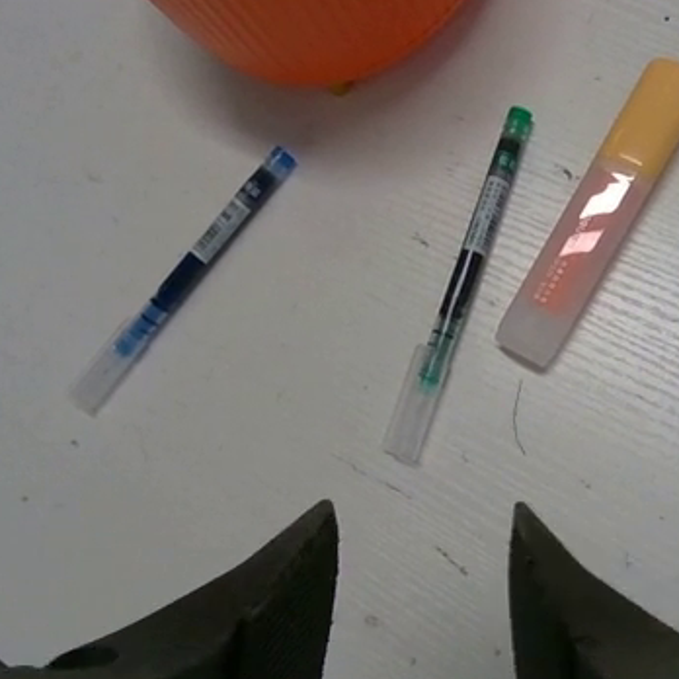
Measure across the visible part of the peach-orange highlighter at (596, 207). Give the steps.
Actual span ~ 2.3 cm
Opposite edges: (574, 195), (629, 226)
Apparent span = sqrt((629 - 574)**2 + (226 - 195)**2) = 63 px
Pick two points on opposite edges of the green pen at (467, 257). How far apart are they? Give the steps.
Actual span ~ 14.3 cm
Opposite edges: (398, 459), (518, 109)
Apparent span = sqrt((518 - 398)**2 + (459 - 109)**2) = 370 px
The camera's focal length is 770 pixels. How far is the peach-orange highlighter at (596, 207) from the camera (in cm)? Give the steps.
Distance = focal length * actual span / apparent span = 770 * 2.3 / 63 = 28.1 cm
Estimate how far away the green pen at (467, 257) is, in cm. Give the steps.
Distance = focal length * actual span / apparent span = 770 * 14.3 / 370 = 29.8 cm
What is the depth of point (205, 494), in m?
0.318
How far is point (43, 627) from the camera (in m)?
0.333
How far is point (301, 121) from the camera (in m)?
0.321
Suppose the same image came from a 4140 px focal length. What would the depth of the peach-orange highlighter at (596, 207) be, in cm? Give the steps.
Distance = focal length * actual span / apparent span = 4140 * 2.3 / 63 = 151.1 cm
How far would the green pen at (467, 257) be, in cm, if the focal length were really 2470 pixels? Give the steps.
Distance = focal length * actual span / apparent span = 2470 * 14.3 / 370 = 95.5 cm
